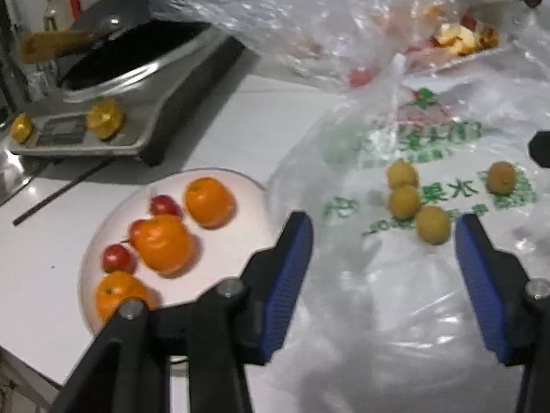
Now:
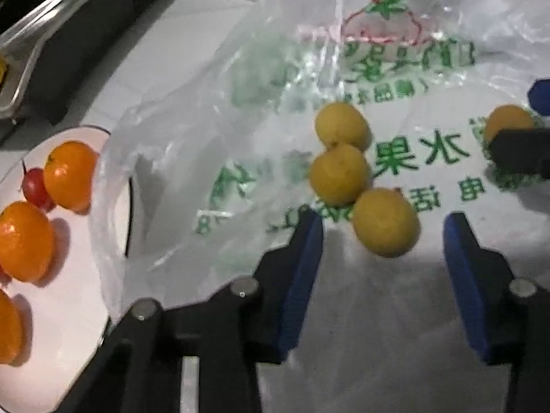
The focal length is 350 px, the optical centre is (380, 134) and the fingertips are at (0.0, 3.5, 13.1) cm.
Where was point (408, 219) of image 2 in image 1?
[447, 224]
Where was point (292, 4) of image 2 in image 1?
[364, 100]
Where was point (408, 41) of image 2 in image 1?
[438, 123]
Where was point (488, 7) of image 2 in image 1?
[489, 98]
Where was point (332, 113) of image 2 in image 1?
[398, 166]
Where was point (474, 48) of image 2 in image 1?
[480, 127]
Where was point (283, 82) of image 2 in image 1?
[359, 149]
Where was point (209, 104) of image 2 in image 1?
[312, 162]
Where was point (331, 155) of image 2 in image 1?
[400, 190]
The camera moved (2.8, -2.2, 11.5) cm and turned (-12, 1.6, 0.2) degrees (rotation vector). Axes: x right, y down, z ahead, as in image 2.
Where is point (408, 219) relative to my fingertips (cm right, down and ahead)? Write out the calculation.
In image 1: (447, 224)
Lens distortion: small
Without the rotation = (447, 224) rotated by (12, -1.6, -0.2) degrees = (435, 148)
Parallax in y = 148 − 219 = -71 px
Pixels from centre = 148 − 134 = 14 px
Depth = (focal length × move down − pixels from centre × move ahead) ÷ parallax = (350 × (-2.2) − 14 × 11.5) ÷ (-71) = (-770 − 161) ÷ (-71) = -931 ÷ (-71) = 13.1 cm
Right of the camera = (x − centre x) × depth ÷ focal length = (408 − 380) × 13.1 ÷ 350 = 1.0 cm
Down from the camera = (y − centre y) × depth ÷ focal length = (219 − 134) × 13.1 ÷ 350 = 3.2 cm
From the fingertips = (right, down, depth) − fingertips = (1.0, 3.2, 13.1) − (0.0, 3.5, 13.1) = (1.0, -0.3, 0.0) cm
Between the fingers? yes
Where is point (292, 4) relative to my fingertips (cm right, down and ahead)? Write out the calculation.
In image 1: (364, 100)
Lens distortion: too large to triangulate
Depth ≈ 20.0 cm
Right of the camera ≈ -5.4 cm
Down from the camera ≈ -8.0 cm
From the fingertips = (right, down, depth) − fingertips = (-5.4, -8.0, 20.0) − (0.0, 3.5, 13.1) = (-5.4, -11.5, 6.9) cm
Between the fingers? no
